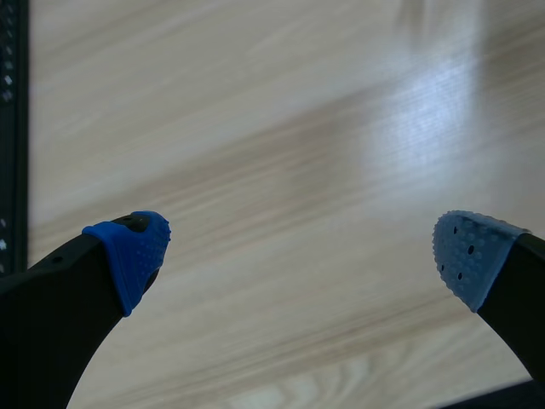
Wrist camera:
sensor-to-spot at pixel 324,296 distance (meters):
0.208
further back: the bare table located at 298,128 or the spot at pixel 62,272:
bare table located at 298,128
the spot at pixel 33,156 to the bare table located at 298,128 straight line (meters):
0.239
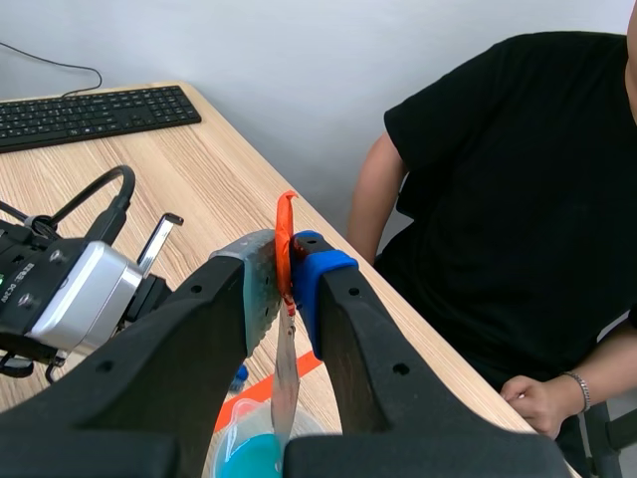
sensor-to-keyboard located at 90,115 distance (meters):
0.651
further back: the spot at pixel 323,282 or the spot at pixel 396,188:
spot at pixel 396,188
the keyboard located at 90,115 to the spot at pixel 463,289 straight line (meters):
0.693
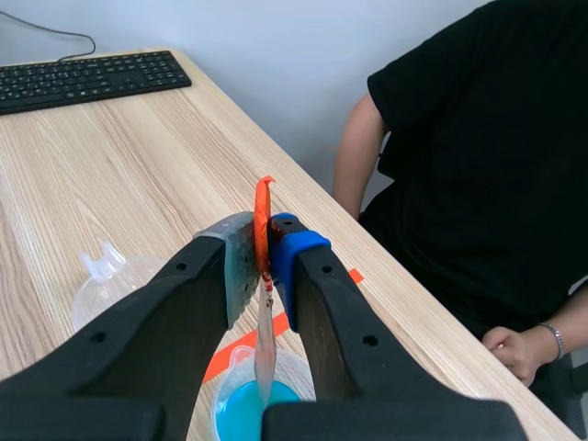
sensor-to-spot at pixel 299,296 distance (meters):
0.099
further back: the spot at pixel 312,23 or the spot at pixel 283,100:
spot at pixel 283,100
the spot at pixel 292,140 to the spot at pixel 283,100 straight line (meters):
0.111
